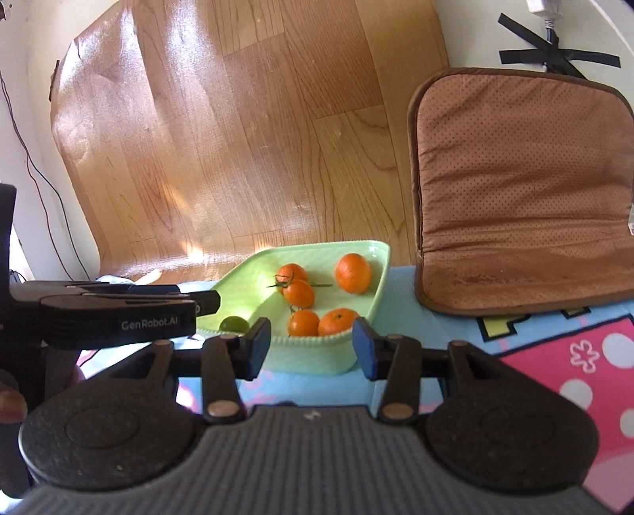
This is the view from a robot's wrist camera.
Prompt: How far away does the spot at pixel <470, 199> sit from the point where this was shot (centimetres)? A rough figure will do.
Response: Its depth is about 32 centimetres.

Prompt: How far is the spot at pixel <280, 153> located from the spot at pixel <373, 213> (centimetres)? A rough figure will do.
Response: Best guess: 15 centimetres.

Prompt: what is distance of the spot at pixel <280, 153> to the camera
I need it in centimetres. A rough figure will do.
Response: It's roughly 37 centimetres from the lens.

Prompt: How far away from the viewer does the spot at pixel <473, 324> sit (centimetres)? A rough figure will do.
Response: Approximately 23 centimetres.

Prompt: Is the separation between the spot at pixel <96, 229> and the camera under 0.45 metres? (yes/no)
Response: No.

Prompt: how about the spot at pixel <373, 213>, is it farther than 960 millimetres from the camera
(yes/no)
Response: No.

